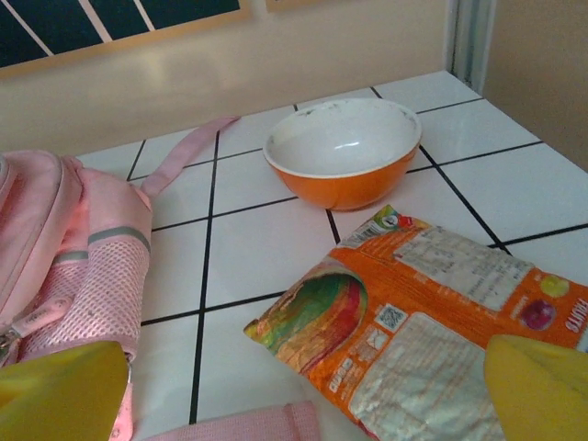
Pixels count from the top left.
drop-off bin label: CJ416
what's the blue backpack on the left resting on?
the backpack is actually pink, and it's resting on a white tiled surface.

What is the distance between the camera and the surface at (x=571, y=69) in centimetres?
Close to 32.8 cm.

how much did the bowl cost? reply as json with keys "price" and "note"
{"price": null, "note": "can't tell the price from a photo"}

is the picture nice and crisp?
not really, it's a bit soft and grainy, so the small print is hard to read.

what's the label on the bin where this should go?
the bin label is CJ416.

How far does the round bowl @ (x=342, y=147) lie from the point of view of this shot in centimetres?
Around 31.6 cm.

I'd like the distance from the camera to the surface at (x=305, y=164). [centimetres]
Close to 31.1 cm.

